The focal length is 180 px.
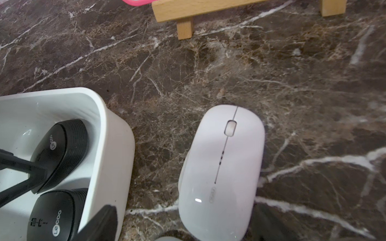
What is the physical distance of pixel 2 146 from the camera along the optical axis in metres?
0.247

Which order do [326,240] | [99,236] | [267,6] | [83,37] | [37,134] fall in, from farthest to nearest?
[83,37]
[37,134]
[267,6]
[326,240]
[99,236]

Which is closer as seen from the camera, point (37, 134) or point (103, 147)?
point (103, 147)

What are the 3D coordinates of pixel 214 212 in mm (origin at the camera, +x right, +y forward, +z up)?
(15, 141, -64)

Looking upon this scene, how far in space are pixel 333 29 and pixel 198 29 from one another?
0.470ft

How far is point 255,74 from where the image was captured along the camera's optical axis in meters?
0.195

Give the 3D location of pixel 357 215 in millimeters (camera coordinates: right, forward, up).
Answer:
(117, 142, -62)

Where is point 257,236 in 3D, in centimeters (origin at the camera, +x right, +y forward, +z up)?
(3.0, 9.0, -5.0)

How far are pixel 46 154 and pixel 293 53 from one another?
295mm

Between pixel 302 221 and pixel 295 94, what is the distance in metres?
0.101

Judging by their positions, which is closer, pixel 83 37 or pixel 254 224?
pixel 254 224

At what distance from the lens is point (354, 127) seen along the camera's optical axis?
158mm

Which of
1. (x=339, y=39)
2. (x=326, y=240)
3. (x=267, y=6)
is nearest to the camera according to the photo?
(x=326, y=240)

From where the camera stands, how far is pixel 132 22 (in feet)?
0.926

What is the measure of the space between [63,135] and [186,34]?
0.617 feet

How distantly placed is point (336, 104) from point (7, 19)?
72.9cm

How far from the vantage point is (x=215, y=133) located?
160 millimetres

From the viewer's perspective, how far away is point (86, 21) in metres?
0.325

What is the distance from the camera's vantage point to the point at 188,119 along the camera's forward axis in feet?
0.664

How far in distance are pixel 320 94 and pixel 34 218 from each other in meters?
0.309

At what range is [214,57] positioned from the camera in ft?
0.709

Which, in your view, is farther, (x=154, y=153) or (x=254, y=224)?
(x=154, y=153)

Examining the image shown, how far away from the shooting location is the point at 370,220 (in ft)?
0.457
